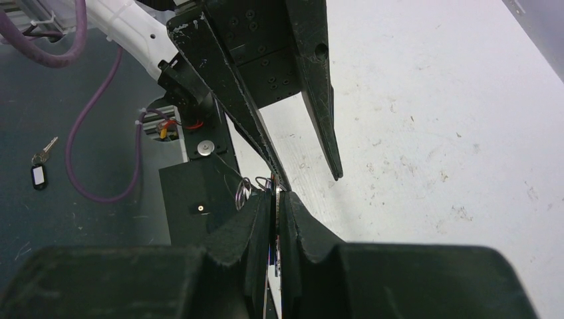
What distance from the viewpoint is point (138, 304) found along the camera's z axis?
2.9cm

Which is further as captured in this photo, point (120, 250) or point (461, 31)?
point (461, 31)

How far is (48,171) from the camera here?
0.49 metres

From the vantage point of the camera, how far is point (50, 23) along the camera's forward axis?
570mm

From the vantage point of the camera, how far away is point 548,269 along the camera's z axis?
470 millimetres

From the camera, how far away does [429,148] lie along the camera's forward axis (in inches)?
21.20

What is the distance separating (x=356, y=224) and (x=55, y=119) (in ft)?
1.88

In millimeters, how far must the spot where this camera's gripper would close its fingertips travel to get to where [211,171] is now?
370

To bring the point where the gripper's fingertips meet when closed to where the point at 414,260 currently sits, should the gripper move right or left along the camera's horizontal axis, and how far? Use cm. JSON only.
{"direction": "right", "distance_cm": 1.8}

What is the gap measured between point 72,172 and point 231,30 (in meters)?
0.47

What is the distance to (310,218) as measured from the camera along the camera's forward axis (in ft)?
0.33

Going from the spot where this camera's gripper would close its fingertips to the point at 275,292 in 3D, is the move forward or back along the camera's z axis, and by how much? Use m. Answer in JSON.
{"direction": "forward", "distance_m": 0.290}

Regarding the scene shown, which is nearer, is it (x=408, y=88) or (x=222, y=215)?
(x=222, y=215)

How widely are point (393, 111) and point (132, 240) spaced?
20.50 inches

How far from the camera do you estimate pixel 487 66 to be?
2.013ft

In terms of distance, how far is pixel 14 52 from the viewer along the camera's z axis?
57.4 cm

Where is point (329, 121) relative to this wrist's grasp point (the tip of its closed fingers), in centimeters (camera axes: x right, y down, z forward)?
(3.3, -4.1, 2.7)

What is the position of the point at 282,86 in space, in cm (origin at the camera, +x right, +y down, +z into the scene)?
(0.2, -5.2, 21.0)

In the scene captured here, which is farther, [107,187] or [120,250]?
[107,187]

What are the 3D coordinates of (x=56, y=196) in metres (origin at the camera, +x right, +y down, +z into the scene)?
(-0.375, 0.063, 0.478)

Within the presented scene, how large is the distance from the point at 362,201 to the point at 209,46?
0.41 meters

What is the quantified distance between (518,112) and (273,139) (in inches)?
19.65

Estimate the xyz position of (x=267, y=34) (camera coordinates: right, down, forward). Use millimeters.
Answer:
(-8, -74, 172)

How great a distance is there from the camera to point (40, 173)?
48.7 centimetres

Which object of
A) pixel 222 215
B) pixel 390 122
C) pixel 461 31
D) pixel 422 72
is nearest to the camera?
pixel 222 215

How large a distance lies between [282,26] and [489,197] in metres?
0.52

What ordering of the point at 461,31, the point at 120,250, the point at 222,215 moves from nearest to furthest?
1. the point at 120,250
2. the point at 222,215
3. the point at 461,31
